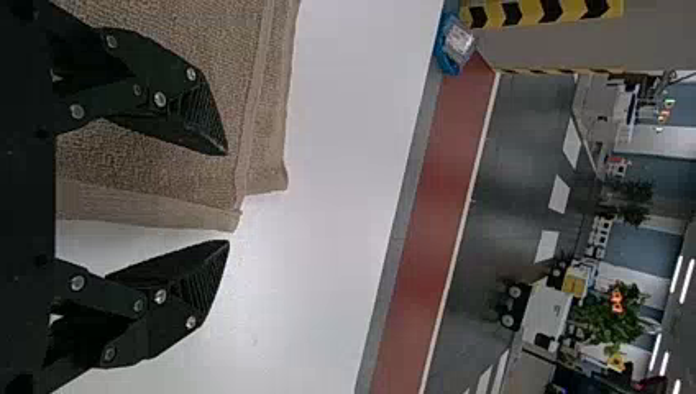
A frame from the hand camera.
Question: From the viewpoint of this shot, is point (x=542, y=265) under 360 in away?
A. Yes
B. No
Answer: A

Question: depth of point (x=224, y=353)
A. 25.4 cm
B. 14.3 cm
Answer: A

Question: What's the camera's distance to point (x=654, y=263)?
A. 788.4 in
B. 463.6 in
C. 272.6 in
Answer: B

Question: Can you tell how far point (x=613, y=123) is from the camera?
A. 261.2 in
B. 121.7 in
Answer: A

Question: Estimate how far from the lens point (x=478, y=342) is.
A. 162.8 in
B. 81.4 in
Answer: A

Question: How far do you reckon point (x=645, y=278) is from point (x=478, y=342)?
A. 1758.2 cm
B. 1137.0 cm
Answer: B

